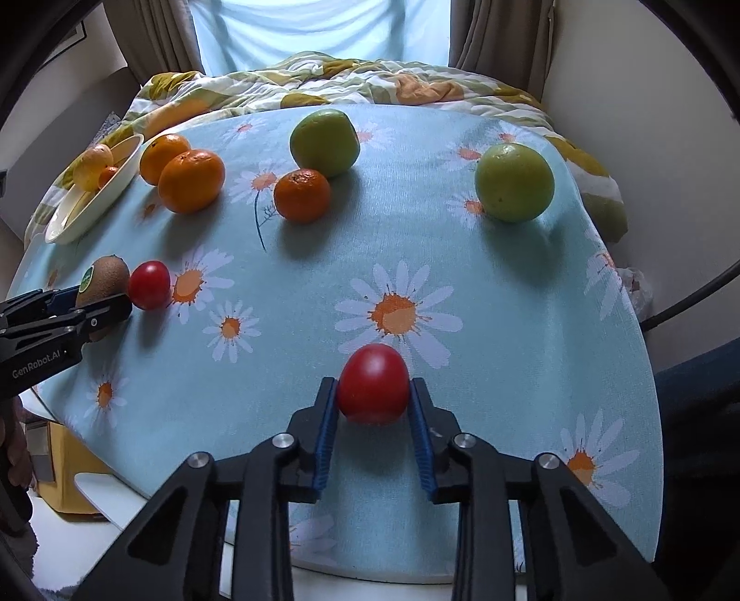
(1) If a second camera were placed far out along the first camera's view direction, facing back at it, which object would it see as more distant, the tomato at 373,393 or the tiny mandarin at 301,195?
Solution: the tomato
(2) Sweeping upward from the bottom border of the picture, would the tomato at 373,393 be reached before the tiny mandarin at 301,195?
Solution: yes
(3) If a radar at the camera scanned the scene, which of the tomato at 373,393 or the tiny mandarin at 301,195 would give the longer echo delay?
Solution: the tiny mandarin
